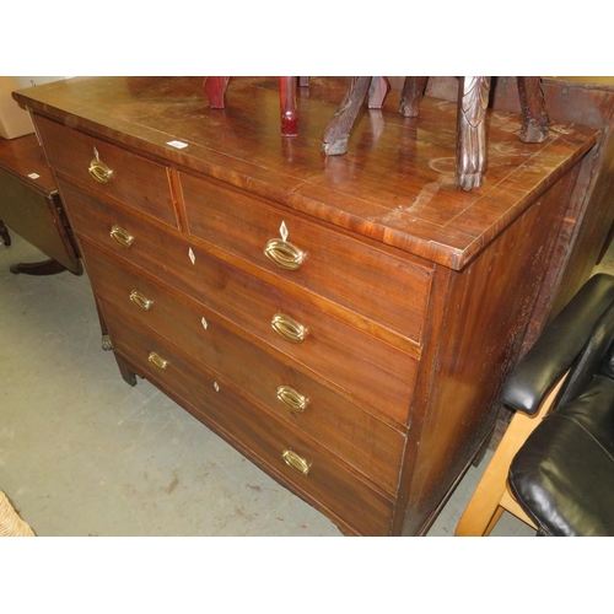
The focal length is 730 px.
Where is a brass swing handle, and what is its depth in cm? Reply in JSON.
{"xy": [284, 254], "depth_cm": 125.6}
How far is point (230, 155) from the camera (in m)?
1.284
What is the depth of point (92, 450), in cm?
203.4
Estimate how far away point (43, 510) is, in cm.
186.8
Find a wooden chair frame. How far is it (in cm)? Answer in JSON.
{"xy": [497, 475], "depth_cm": 153.8}
